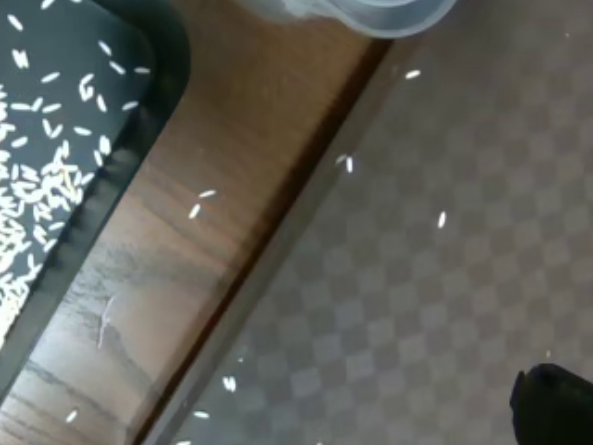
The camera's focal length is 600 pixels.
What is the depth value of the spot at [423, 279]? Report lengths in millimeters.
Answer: 273 millimetres
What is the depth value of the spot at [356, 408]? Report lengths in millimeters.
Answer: 278 millimetres
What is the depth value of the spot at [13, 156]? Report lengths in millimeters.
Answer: 215 millimetres
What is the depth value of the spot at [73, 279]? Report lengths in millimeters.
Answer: 231 millimetres
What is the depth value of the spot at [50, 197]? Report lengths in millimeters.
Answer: 222 millimetres
